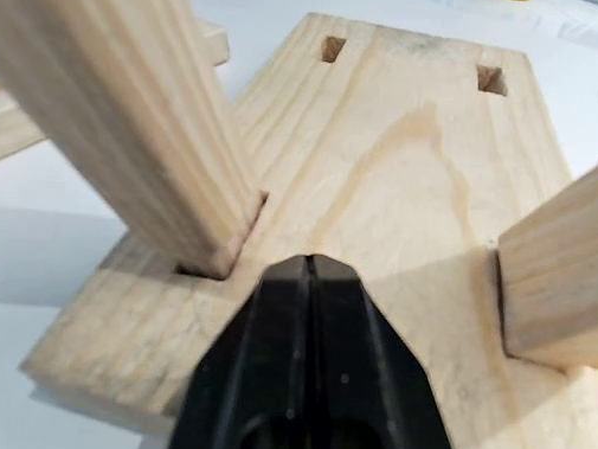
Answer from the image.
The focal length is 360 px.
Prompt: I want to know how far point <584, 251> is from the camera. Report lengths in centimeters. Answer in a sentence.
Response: The range from the camera to point <584, 251> is 7.6 cm.

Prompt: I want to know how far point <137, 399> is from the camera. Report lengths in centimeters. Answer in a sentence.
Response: The range from the camera to point <137, 399> is 7.8 cm.

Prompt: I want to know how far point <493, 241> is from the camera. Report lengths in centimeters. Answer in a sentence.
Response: The range from the camera to point <493, 241> is 11.5 cm.

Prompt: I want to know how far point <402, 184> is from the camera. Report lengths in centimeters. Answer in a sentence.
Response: The range from the camera to point <402, 184> is 13.0 cm.

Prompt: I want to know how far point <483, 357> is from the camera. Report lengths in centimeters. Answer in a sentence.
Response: The range from the camera to point <483, 357> is 8.8 cm.

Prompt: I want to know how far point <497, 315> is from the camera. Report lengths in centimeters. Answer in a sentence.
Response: The range from the camera to point <497, 315> is 9.6 cm.

